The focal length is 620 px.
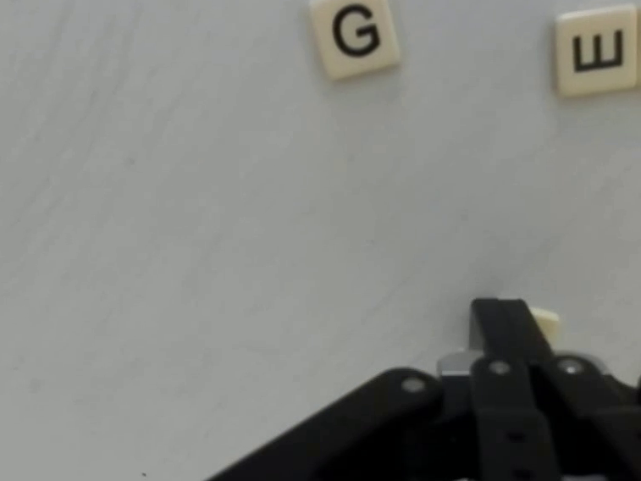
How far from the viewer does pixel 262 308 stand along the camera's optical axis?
0.591ft

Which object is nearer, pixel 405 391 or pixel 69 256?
pixel 405 391

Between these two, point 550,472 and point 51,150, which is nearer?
point 550,472

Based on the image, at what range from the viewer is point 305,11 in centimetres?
15.2

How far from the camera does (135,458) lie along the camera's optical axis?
0.205 metres

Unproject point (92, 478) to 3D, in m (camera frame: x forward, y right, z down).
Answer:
(0.210, -0.074, 0.078)

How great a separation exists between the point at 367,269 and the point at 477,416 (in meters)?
0.074

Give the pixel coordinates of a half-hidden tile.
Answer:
(547, 324)

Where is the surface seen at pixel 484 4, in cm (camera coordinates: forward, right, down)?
(14.5, 3.9, -5.5)

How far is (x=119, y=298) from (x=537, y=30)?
5.27 inches

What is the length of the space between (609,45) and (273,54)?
80 millimetres

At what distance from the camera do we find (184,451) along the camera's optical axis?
20.1 cm

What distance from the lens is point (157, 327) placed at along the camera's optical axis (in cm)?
18.8

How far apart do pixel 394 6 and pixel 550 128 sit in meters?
0.048

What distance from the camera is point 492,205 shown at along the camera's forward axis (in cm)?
16.0

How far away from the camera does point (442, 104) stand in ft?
0.504

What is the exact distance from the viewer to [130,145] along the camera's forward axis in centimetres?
17.0

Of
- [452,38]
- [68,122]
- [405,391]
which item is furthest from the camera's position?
[68,122]
